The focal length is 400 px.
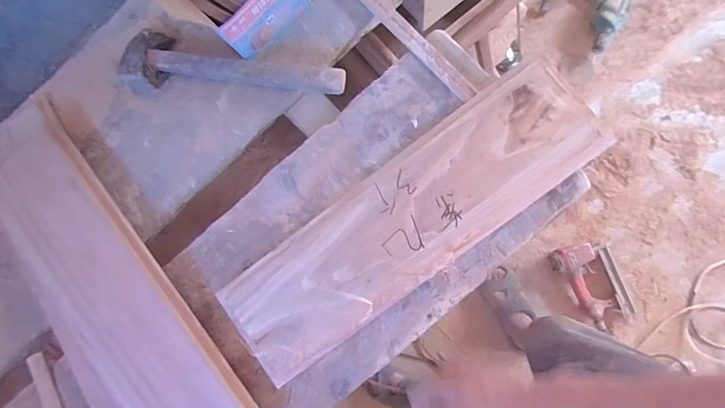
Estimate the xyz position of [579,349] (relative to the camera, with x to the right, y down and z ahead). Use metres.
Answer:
(0.327, 0.219, 0.596)

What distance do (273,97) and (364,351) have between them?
0.38m

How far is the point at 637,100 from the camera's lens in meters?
1.15

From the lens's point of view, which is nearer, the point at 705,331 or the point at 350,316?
the point at 350,316

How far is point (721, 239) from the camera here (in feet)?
3.63

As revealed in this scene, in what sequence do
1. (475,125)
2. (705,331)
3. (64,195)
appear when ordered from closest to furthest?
(475,125) < (64,195) < (705,331)

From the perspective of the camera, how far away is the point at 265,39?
0.56 metres

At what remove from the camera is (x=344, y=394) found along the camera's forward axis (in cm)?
53.3

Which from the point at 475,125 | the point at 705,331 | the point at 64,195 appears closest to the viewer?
the point at 475,125

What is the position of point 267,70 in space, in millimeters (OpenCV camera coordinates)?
(-133, -187, 555)

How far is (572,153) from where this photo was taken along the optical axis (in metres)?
0.49

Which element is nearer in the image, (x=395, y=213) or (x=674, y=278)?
(x=395, y=213)

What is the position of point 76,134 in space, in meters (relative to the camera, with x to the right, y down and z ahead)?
(-0.442, -0.107, 0.612)

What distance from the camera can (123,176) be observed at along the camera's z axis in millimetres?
603

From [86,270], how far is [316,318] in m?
0.34

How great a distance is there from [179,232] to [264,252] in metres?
0.80

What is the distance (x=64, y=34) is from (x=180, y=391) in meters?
0.65

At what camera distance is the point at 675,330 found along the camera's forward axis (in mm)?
1110

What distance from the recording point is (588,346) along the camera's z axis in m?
0.59

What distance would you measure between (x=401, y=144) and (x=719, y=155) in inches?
44.28

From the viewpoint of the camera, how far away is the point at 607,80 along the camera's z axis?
3.779ft

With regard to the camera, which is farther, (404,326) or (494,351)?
(494,351)

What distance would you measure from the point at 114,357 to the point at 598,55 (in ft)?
4.48
